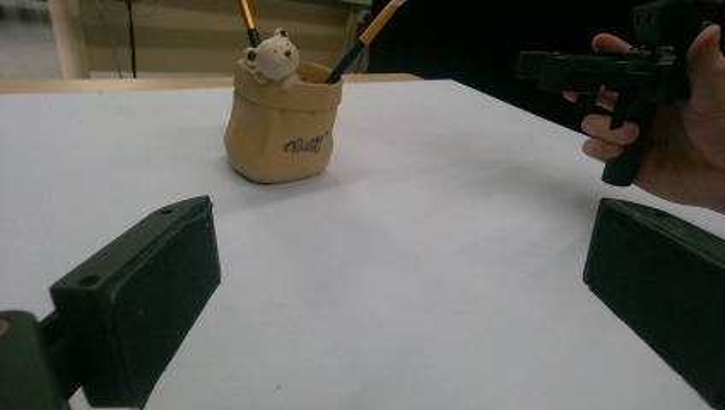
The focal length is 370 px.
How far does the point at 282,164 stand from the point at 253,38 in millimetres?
96

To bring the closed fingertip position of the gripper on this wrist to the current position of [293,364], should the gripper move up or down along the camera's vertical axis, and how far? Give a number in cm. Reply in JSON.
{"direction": "down", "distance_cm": 6.8}

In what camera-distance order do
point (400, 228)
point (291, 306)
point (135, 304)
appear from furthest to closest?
point (400, 228) > point (291, 306) > point (135, 304)

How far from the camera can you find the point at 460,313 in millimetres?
209

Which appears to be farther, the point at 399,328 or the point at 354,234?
the point at 354,234

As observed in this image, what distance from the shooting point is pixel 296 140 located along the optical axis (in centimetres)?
26.6

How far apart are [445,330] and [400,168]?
187 millimetres

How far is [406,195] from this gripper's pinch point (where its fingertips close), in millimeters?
201

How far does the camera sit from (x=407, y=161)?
0.370m

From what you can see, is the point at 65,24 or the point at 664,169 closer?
the point at 664,169

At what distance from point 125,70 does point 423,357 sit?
5.292ft

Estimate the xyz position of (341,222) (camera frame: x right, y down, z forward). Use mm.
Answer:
(-15, 12, 258)

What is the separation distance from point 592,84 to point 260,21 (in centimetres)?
165.8

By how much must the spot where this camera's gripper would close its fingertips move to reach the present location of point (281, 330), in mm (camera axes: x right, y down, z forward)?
(-48, 57, 64)

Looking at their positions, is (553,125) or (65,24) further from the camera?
(65,24)

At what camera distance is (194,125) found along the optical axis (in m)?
0.336

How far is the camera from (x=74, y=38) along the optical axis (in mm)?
1265

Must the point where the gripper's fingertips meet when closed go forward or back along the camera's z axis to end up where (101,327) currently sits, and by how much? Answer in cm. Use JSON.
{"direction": "back", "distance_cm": 5.6}

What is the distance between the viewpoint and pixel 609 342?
214 mm

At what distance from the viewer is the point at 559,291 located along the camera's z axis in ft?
0.805

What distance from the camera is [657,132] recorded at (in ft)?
1.037

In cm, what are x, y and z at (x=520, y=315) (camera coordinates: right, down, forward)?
(9.4, 6.5, 21.9)

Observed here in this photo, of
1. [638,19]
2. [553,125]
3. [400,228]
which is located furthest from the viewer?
[553,125]

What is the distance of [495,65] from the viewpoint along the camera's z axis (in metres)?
1.103

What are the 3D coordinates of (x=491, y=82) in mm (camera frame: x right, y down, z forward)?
(392, -371, 1120)

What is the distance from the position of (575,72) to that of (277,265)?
0.808 ft

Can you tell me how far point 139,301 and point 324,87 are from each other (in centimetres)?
22.1
